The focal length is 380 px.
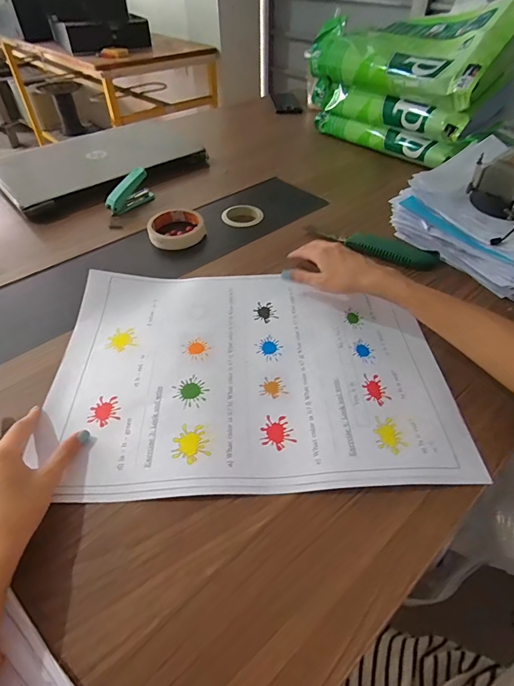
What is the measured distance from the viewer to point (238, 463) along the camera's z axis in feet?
1.133

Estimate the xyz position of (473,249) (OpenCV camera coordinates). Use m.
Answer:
(0.293, -0.126, 0.515)

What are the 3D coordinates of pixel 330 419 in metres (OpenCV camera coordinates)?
(0.072, 0.075, 0.374)

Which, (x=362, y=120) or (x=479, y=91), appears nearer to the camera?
(x=479, y=91)

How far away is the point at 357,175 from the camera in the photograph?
2.424 feet

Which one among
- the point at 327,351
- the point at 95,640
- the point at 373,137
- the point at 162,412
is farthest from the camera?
the point at 373,137

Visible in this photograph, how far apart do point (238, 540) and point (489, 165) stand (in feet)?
1.793

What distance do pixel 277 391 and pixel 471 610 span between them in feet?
2.976

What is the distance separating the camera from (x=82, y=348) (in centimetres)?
44.7

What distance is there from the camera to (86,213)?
25.84 inches

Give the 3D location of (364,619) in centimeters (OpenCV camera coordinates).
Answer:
(8.0, 20.4, 28.2)

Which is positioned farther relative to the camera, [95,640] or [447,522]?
[447,522]

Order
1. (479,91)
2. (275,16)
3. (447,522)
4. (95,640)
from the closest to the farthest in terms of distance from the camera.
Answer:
(95,640) < (447,522) < (479,91) < (275,16)

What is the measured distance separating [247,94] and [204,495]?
1.975 m

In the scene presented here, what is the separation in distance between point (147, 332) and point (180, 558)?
0.831 feet

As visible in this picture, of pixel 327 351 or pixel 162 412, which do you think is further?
pixel 327 351

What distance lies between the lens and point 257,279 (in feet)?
1.715

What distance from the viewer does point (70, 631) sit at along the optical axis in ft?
0.869

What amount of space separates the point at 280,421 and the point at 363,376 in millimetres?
104

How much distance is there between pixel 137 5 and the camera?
2.032m

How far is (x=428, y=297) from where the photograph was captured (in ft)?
1.319

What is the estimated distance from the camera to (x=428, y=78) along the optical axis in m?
0.640

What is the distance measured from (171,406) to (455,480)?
0.270m
